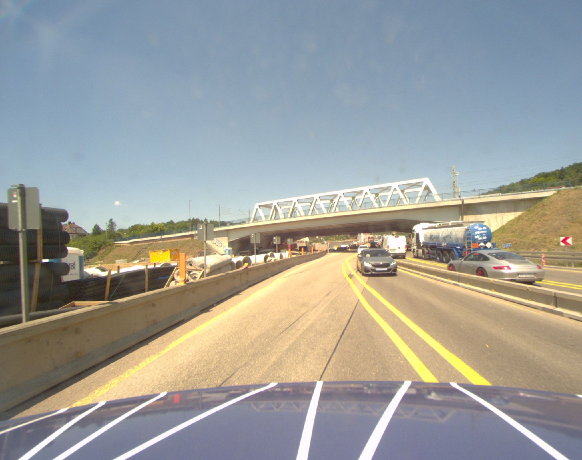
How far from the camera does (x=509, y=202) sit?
33942 mm

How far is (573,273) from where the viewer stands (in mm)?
11402

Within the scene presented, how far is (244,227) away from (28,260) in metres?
55.5

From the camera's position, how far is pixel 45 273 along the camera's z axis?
7.09m

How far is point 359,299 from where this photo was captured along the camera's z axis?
8.07 metres

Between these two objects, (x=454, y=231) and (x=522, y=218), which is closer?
(x=454, y=231)

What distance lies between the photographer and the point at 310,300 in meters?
8.10

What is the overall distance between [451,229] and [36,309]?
74.2 ft

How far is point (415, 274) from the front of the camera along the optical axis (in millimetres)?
13169

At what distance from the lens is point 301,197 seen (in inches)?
2896

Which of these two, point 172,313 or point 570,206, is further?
point 570,206

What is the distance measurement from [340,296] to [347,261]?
18.7 metres

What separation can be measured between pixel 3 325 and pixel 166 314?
2980 millimetres

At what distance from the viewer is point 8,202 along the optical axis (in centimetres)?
345

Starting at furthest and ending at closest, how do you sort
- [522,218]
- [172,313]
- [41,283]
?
[522,218], [41,283], [172,313]

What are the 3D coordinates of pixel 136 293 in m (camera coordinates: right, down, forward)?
(-5.20, 2.22, 9.44)

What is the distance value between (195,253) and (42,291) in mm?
55548

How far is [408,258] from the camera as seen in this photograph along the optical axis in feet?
90.7

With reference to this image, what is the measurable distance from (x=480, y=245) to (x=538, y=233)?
15514 mm

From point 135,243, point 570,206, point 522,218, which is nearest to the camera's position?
point 570,206

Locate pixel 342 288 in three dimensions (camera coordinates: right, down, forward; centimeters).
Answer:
(217, 239, 1030)

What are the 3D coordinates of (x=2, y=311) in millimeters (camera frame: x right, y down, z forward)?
(-6136, 1788, 6257)
